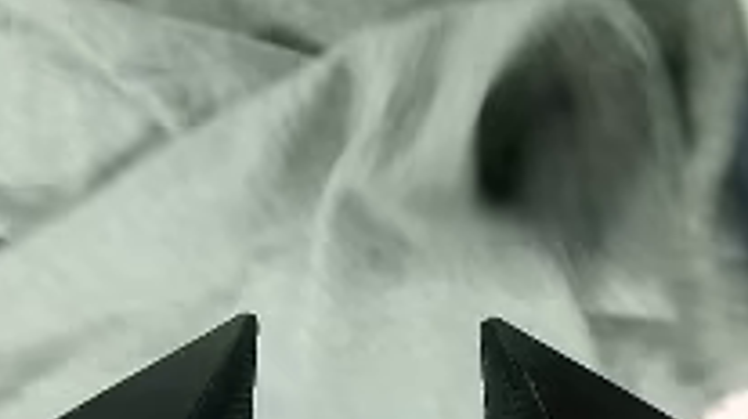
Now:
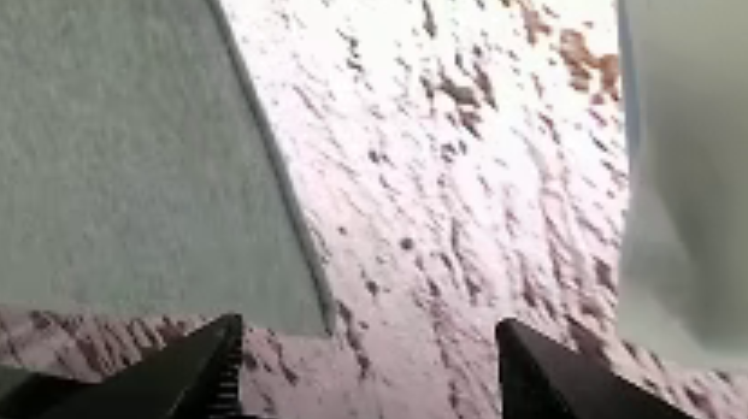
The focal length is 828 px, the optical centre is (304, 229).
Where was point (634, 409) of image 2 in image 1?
on the gripper
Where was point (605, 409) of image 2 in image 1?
on the gripper
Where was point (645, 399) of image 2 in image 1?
on the gripper
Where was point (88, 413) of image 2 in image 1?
on the gripper
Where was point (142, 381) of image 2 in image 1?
on the gripper
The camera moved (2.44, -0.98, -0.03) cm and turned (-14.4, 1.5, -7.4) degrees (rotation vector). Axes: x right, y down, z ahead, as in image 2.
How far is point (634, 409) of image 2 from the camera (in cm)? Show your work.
Same point in image 1: it moves with the camera, so can't triangulate
Estimated depth ≈ 12.7 cm
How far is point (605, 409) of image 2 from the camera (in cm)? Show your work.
Same point in image 1: it moves with the camera, so can't triangulate
Estimated depth ≈ 12.9 cm
